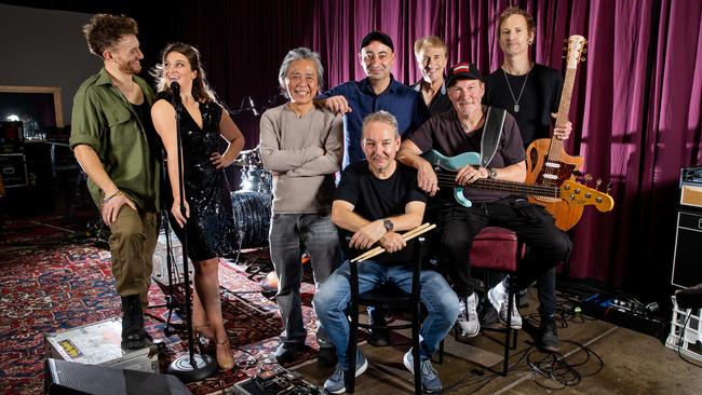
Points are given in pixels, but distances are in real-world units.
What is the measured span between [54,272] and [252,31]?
13.8 feet

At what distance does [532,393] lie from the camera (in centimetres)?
259

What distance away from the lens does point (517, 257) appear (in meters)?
2.71

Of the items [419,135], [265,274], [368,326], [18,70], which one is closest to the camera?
[368,326]

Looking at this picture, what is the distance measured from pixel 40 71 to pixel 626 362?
9890mm

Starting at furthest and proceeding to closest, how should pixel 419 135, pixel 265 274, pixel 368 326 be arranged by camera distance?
pixel 265 274 → pixel 419 135 → pixel 368 326

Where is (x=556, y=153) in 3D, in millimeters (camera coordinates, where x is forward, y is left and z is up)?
(3131, -1253, 266)

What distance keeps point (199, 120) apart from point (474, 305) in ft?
6.58

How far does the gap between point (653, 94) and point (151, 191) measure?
3.31 m

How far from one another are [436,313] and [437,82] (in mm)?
1660

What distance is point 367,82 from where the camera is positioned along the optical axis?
10.1 feet

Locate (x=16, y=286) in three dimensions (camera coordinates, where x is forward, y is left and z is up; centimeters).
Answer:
(438, 285, -76)

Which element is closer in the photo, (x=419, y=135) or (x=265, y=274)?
(x=419, y=135)

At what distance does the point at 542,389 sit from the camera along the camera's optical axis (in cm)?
263

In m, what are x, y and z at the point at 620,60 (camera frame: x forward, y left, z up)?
(3.65, -1.91, 0.97)

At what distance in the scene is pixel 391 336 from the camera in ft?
10.7

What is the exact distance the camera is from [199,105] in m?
2.67

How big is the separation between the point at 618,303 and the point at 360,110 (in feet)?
7.33

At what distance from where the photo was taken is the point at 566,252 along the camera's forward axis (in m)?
2.84

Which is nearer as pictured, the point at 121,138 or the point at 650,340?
the point at 121,138

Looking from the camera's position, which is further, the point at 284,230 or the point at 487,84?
the point at 487,84

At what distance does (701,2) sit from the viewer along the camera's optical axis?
10.8 ft

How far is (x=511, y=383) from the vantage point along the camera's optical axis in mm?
2680
